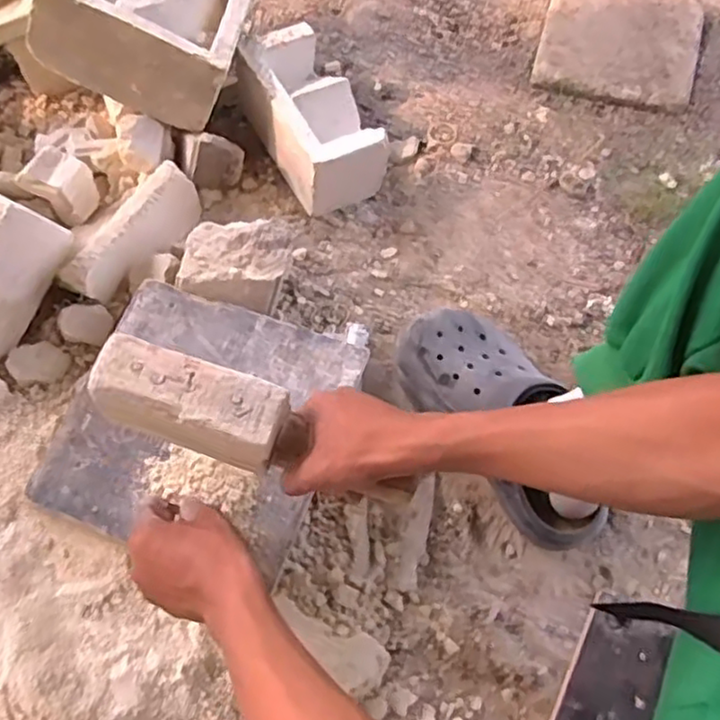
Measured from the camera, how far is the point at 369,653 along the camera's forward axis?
605 millimetres

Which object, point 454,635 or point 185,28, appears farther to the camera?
point 185,28

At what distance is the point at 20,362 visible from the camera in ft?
2.25

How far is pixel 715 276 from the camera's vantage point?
44.5cm

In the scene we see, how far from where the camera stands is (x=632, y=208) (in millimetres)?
841

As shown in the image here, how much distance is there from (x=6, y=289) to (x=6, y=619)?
31.2cm

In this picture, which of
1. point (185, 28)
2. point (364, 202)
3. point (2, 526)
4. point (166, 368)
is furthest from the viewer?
point (364, 202)

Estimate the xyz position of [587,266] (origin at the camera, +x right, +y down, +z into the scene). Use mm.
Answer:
(269, -111, 813)

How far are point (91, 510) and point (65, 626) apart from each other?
0.10 meters

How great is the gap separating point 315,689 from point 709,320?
334 millimetres

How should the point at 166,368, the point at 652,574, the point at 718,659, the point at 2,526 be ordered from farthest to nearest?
the point at 652,574 > the point at 2,526 > the point at 166,368 > the point at 718,659

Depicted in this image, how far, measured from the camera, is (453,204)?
842 millimetres

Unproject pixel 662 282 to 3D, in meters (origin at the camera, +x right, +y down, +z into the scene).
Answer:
(0.215, -0.055, 0.489)

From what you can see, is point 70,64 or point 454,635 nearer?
point 454,635

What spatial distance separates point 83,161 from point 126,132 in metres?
0.07

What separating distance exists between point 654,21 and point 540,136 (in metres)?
0.21

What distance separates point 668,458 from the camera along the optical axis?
376mm

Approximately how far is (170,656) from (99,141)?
1.906 ft

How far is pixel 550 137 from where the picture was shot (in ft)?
2.90

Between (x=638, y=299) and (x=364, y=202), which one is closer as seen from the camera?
(x=638, y=299)

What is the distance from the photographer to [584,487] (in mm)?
414

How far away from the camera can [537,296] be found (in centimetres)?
79.1

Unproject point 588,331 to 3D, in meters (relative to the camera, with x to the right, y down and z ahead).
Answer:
(0.256, -0.032, 0.769)
